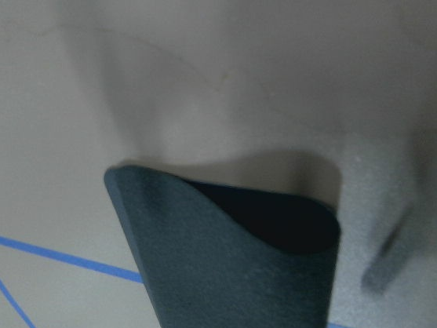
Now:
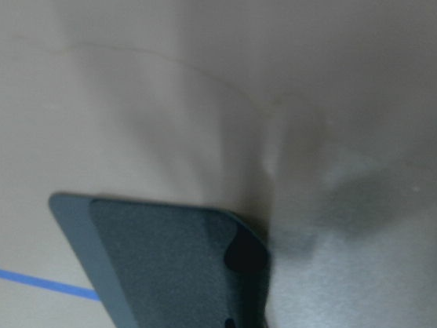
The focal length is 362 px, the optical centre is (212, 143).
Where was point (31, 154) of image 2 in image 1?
[29, 129]
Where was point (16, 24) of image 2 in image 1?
[7, 10]
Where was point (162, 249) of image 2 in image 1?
[144, 218]
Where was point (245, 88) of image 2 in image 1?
[196, 63]
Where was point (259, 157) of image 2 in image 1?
[216, 129]
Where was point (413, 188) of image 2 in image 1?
[355, 158]
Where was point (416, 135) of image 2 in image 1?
[350, 105]
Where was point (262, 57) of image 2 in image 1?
[206, 33]
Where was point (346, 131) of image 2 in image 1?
[287, 102]
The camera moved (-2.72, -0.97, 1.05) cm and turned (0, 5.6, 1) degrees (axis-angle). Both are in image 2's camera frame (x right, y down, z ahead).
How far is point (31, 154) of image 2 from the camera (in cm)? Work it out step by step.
Match in image 1: (29, 129)
Lens distortion: small
With the camera's turn undone = (29, 129) rotated by (0, -5.6, -1) degrees = (-18, 132)
Parallax in x = -18 - 31 = -49 px
Pixels from centre = -18 - 212 = -230 px
Depth = (focal length * move right - pixels from centre * move ahead) / parallax = (362 * (-2.72) - (-230) * 1.05) / (-49) = (-984.64 - (-241.5)) / (-49) = -743.14 / (-49) = 15.2 cm
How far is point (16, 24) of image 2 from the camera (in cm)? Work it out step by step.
Match in image 1: (7, 10)
Lens distortion: small
With the camera's turn undone = (7, 10) rotated by (0, -5.6, -1) degrees = (-45, 6)
Parallax in x = -45 - 16 = -61 px
Pixels from centre = -45 - 212 = -257 px
Depth = (focal length * move right - pixels from centre * move ahead) / parallax = (362 * (-2.72) - (-257) * 1.05) / (-61) = (-984.64 - (-269.85)) / (-61) = -714.79 / (-61) = 11.7 cm
